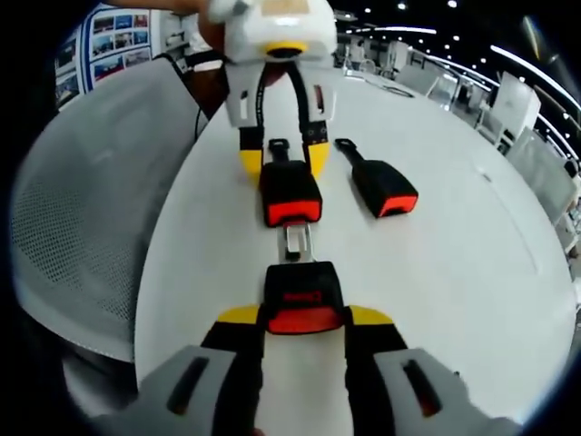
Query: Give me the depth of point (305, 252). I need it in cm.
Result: About 15 centimetres from the camera.
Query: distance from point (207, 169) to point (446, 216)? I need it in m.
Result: Approximately 0.32 metres.
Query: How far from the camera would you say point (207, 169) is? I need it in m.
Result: Close to 0.23 metres.
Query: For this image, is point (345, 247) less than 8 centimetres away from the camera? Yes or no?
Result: No
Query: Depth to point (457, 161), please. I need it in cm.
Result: 30 centimetres.
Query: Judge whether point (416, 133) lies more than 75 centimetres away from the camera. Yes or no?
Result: No
